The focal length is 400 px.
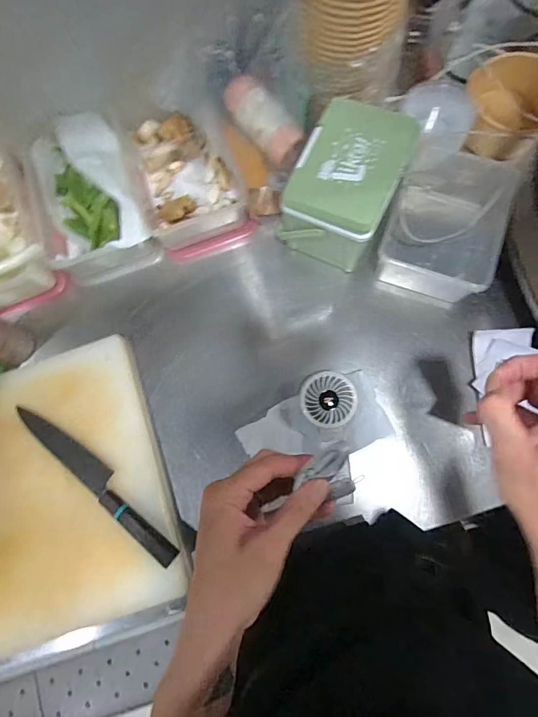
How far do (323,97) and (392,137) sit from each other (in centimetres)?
13.3

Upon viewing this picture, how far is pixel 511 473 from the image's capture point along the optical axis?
0.932 ft

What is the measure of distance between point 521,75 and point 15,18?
0.741 meters

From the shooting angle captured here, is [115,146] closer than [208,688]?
No

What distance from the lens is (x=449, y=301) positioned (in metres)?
0.616

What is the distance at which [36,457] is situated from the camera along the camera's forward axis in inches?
23.82

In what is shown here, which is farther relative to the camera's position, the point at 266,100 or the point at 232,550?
the point at 266,100

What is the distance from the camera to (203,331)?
0.646 meters

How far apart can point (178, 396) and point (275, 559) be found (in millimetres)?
386

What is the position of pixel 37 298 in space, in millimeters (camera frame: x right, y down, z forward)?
(-372, -96, 645)

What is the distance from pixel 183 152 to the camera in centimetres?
67.4

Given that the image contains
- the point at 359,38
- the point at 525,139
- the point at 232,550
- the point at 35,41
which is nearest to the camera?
the point at 232,550

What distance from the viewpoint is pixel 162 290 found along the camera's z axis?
0.666 m

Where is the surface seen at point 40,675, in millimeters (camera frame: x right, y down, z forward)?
(-737, 1025, 1299)

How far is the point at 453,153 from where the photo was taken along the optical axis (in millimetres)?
622

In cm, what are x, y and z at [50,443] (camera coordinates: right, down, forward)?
(-33.0, 12.9, 60.7)

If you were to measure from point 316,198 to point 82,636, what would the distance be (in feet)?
2.391

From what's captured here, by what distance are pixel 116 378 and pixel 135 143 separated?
39.8 cm

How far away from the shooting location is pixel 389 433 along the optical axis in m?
0.573

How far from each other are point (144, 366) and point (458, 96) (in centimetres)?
61.9

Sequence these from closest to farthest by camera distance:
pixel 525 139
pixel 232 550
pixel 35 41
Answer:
1. pixel 232 550
2. pixel 35 41
3. pixel 525 139

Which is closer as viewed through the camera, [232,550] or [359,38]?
[232,550]

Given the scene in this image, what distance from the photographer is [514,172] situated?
0.583 metres
